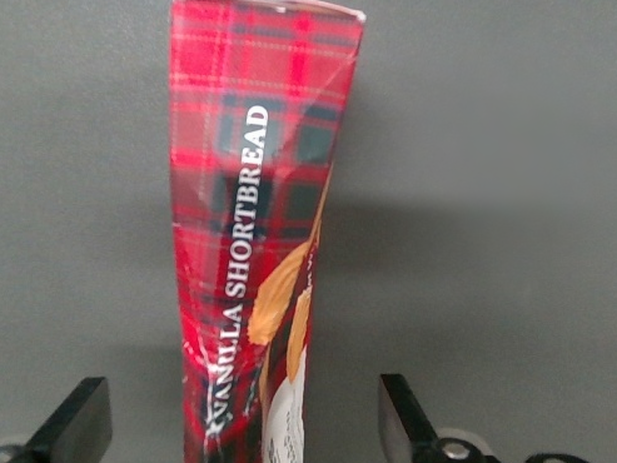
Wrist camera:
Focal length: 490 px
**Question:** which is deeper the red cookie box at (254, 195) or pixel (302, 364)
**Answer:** pixel (302, 364)

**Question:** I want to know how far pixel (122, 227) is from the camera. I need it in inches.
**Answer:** 8.4

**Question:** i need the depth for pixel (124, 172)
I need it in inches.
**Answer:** 8.1

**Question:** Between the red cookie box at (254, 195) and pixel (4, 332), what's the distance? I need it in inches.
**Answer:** 7.3

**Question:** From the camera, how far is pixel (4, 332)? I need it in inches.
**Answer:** 8.7

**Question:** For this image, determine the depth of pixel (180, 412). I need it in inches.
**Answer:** 9.2

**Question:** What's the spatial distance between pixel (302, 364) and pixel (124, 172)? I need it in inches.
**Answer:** 4.5

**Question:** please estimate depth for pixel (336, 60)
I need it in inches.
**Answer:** 4.1

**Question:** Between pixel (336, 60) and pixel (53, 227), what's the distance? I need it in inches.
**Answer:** 6.5

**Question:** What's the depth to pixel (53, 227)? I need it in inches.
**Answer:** 8.3

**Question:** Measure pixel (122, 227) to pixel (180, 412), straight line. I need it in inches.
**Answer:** 3.8

